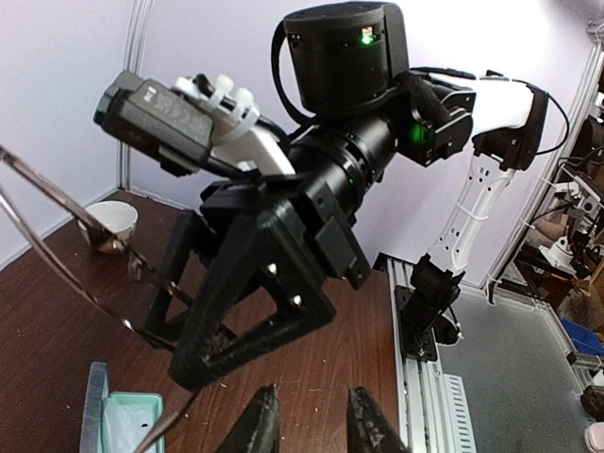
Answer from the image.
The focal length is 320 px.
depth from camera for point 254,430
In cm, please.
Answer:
About 6.6 centimeters from the camera.
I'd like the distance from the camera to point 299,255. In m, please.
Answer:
It's roughly 0.130 meters from the lens.
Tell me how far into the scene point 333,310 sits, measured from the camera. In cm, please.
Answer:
Depth: 15.0 centimeters.
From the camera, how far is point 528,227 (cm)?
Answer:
64.5 centimeters or so.
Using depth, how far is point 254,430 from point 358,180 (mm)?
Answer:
That's roughly 147 millimeters.
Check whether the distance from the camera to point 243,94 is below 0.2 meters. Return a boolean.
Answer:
True
